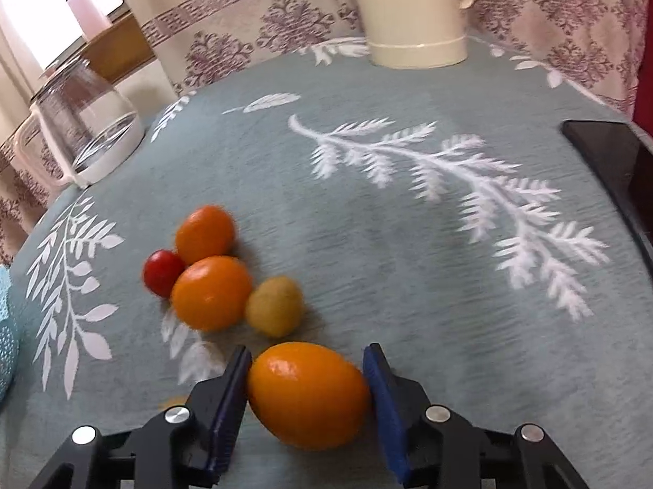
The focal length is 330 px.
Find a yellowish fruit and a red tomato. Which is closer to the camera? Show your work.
Yellowish fruit: pixel (276, 303), depth ≈ 13.7 cm
Red tomato: pixel (165, 265), depth ≈ 18.2 cm
Depths: 13.7 < 18.2
Closer to the camera: yellowish fruit
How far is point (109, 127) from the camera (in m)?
0.430
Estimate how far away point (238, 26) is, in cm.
45.6
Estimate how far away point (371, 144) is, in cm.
21.8
